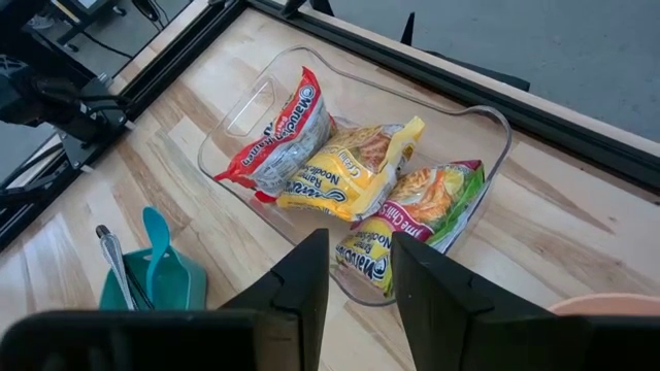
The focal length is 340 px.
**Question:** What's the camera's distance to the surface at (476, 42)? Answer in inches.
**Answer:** 57.7

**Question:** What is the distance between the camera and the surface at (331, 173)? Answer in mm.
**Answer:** 301

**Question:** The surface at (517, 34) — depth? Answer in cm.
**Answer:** 140.6

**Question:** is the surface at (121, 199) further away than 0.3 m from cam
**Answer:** Yes.

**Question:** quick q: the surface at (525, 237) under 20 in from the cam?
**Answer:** Yes.

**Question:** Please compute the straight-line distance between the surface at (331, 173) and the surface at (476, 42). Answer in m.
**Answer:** 1.470

